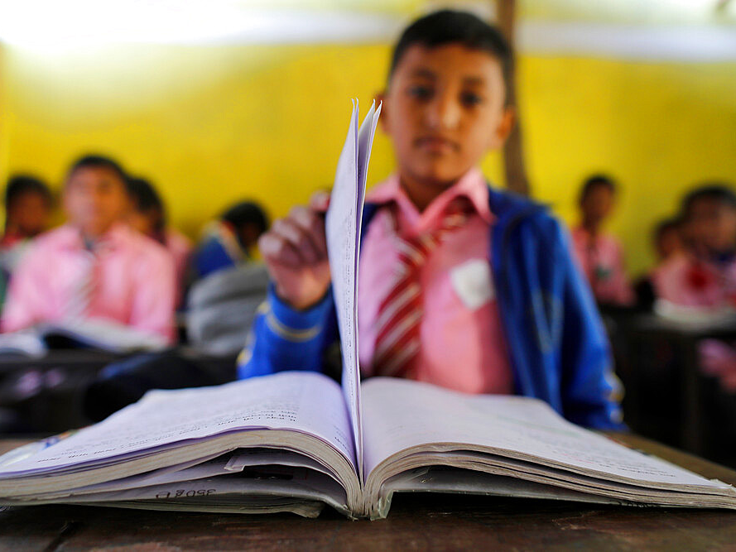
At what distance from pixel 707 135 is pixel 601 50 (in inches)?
46.3

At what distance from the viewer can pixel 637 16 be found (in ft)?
16.2

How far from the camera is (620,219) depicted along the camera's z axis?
493cm

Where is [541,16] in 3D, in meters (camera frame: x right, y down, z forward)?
(1.44, -2.16, 4.83)

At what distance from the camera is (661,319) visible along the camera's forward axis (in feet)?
6.75

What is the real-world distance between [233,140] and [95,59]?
4.03 feet

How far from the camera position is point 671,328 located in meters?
1.78

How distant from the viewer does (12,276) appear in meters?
2.91

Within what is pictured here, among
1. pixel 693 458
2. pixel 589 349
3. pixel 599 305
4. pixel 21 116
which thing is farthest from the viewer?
pixel 21 116

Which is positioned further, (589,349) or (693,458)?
(589,349)

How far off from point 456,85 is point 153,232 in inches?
131

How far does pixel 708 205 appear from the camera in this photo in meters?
3.04

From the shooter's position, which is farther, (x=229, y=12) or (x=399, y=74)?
(x=229, y=12)

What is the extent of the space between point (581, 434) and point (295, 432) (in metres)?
0.26

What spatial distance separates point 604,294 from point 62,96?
4.35m

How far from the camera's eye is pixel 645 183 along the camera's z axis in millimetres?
4940

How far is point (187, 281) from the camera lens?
11.6ft

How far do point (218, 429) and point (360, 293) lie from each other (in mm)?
570

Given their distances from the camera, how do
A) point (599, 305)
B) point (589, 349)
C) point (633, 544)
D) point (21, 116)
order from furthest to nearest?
point (21, 116) → point (599, 305) → point (589, 349) → point (633, 544)

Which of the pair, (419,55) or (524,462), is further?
(419,55)

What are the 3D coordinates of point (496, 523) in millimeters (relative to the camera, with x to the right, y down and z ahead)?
(72, 139, 325)

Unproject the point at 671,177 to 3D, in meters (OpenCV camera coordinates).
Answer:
(2.57, -0.84, 4.94)

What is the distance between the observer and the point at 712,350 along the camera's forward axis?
2.13 metres
